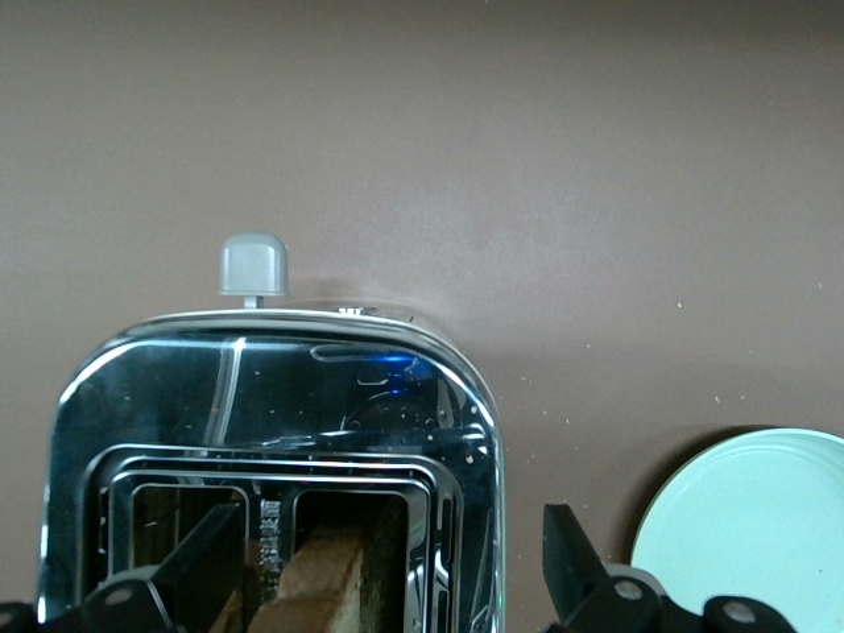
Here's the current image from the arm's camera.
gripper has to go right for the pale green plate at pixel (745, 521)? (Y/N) Y
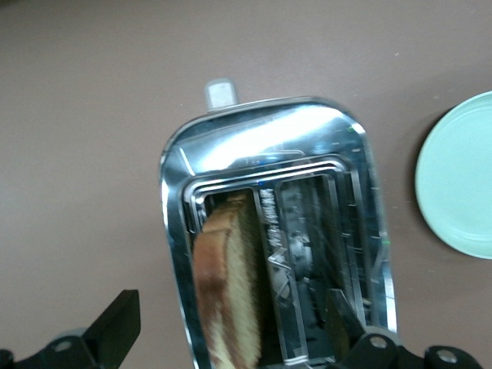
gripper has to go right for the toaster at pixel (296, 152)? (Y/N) Y
